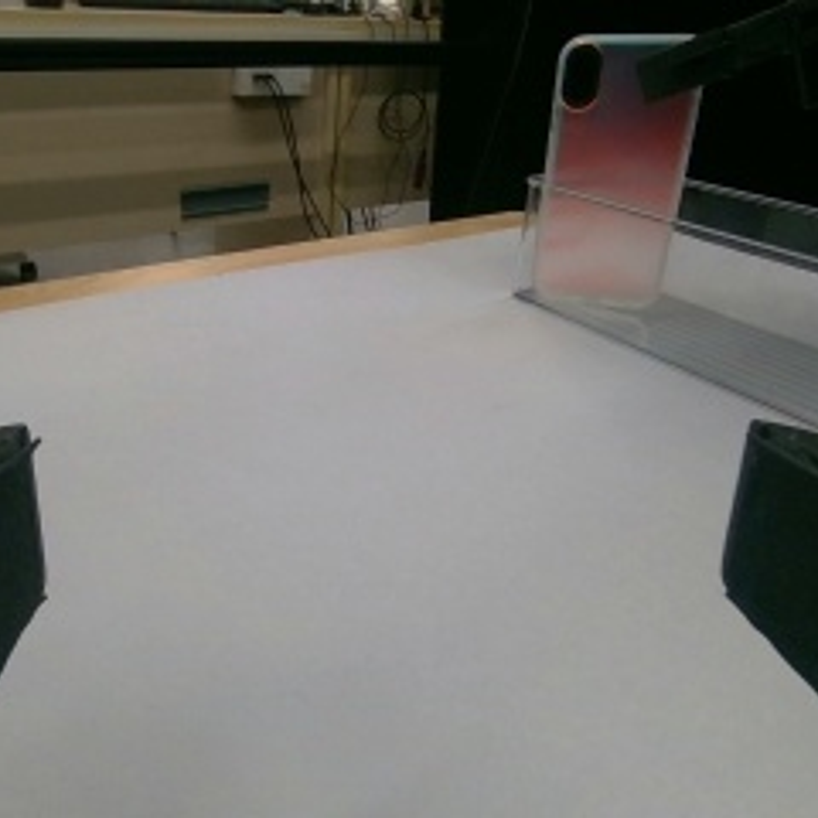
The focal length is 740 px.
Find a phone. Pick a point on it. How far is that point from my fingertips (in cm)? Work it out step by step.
Where the fingertips would meet: pixel (363, 458), depth ~ 11.4 cm
Phone: pixel (608, 195), depth ~ 41.8 cm
Ahead = object depth - fingertip depth = 41.8 - 11.4 = 30.4 cm
Right of the fingertips ~ 16.5 cm
Down from the fingertips ~ -12.9 cm
Total distance = sqrt(ahead**2 + right**2 + down**2) = sqrt(30.4**2 + 16.5**2 + (-12.9)**2) = 36.9 cm
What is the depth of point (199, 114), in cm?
144.3
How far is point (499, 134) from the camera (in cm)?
139.0
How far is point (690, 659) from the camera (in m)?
0.212
